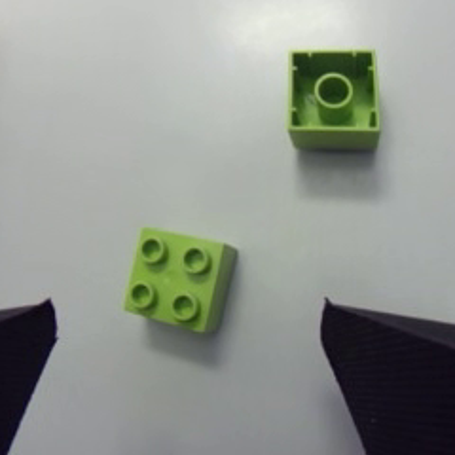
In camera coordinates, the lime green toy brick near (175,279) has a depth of 147 millimeters.
